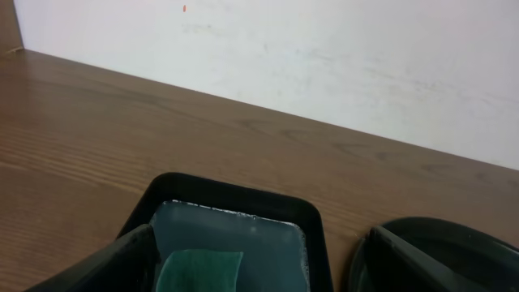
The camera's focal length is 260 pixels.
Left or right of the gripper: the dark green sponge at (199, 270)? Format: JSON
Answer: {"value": "left"}
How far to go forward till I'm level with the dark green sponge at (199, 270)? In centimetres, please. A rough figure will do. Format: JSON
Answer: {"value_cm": 8}
